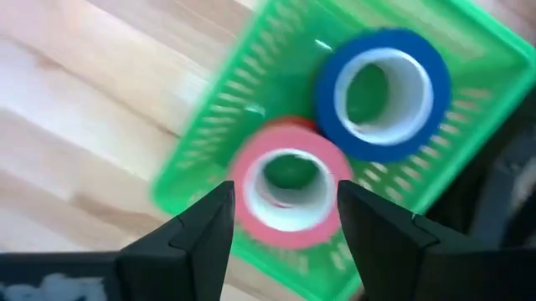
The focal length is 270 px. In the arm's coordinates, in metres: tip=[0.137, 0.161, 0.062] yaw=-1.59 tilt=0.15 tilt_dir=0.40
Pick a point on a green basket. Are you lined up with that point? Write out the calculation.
Green basket: pixel (209, 125)
Spot straight below the gripper: (289, 152)
Gap right in the picture: about -0.054 m
Gap up in the picture: about 0.017 m
Picture right, in the arm's axes = (cos(yaw), sin(yaw)) = (cos(-1.59), sin(-1.59)) = (-0.019, -1.000)
Picture up, in the arm's axes = (-sin(yaw), cos(yaw)) = (1.000, -0.019)
Move = gap right * picture right + gap up * picture up = -0.054 * (-0.019, -1.000) + 0.017 * (1.000, -0.019) = (0.018, 0.054) m
New position = tip + move = (0.137, 0.161) + (0.018, 0.054) = (0.155, 0.215) m
Distance to move = sqrt(0.018^2 + 0.054^2) = 0.057 m
Lined up (within 0.02 m)? 0.057 >= 0.02, so no
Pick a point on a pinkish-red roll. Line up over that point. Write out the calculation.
Pinkish-red roll: pixel (288, 181)
Spot straight below the gripper: (289, 152)
Gap right in the picture: about -0.001 m
Gap up in the picture: about -0.020 m
Picture right, in the arm's axes = (cos(yaw), sin(yaw)) = (cos(-1.59), sin(-1.59)) = (-0.019, -1.000)
Picture up, in the arm's axes = (-sin(yaw), cos(yaw)) = (1.000, -0.019)
Move = gap right * picture right + gap up * picture up = -0.001 * (-0.019, -1.000) + (-0.020) * (1.000, -0.019) = (-0.020, 0.001) m
New position = tip + move = (0.137, 0.161) + (-0.020, 0.001) = (0.117, 0.162) m
Distance to move = sqrt((-0.020)^2 + 0.001^2) = 0.02002 m
Lined up before the move (within 0.02 m)? 0.02002 >= 0.02, so no
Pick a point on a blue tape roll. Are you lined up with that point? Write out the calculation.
Blue tape roll: pixel (381, 84)
Spot straight below the gripper: (289, 152)
Gap right in the picture: about 0.056 m
Gap up in the picture: about 0.044 m
Picture right, in the arm's axes = (cos(yaw), sin(yaw)) = (cos(-1.59), sin(-1.59)) = (-0.019, -1.000)
Picture up, in the arm's axes = (-sin(yaw), cos(yaw)) = (1.000, -0.019)
Move = gap right * picture right + gap up * picture up = 0.056 * (-0.019, -1.000) + 0.044 * (1.000, -0.019) = (0.043, -0.057) m
New position = tip + move = (0.137, 0.161) + (0.043, -0.057) = (0.180, 0.104) m
Distance to move = sqrt(0.043^2 + (-0.057)^2) = 0.071 m
Lined up (within 0.02 m)? 0.071 >= 0.02, so no
